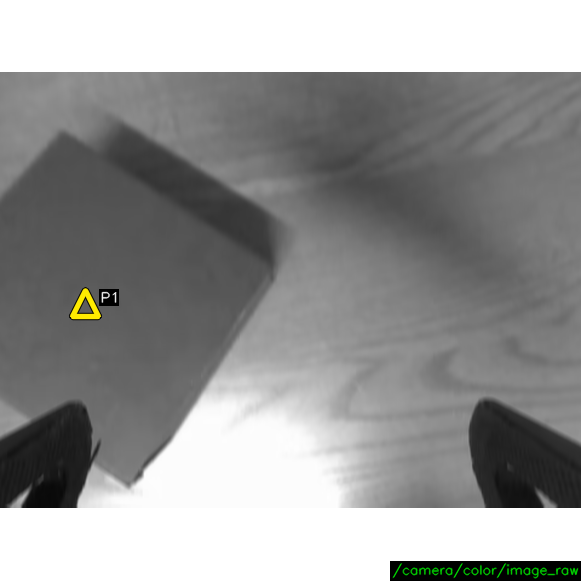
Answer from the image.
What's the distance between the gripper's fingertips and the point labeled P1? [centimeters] 23.8
